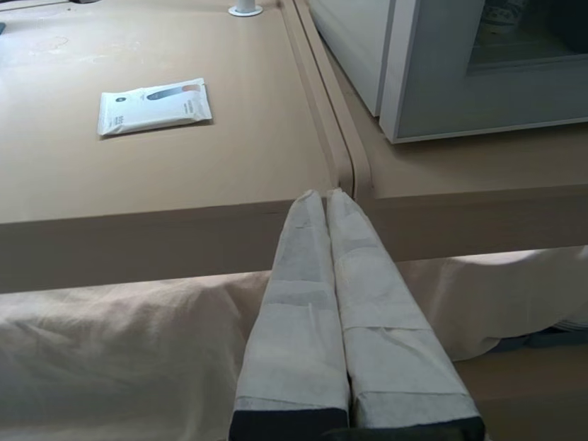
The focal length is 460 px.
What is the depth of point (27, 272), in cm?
45.1
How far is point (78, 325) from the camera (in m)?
0.719
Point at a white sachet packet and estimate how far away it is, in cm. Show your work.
Location: (166, 105)
Edges: (99, 115), (206, 99)
Apparent span = √((206 − 99)² + (115 − 99)²) = 108 px
True span ≈ 12.3 cm
Distance = focal length × true span ÷ apparent span = 460 × 12.3 ÷ 108 = 52.4 cm
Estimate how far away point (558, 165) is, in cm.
45.6
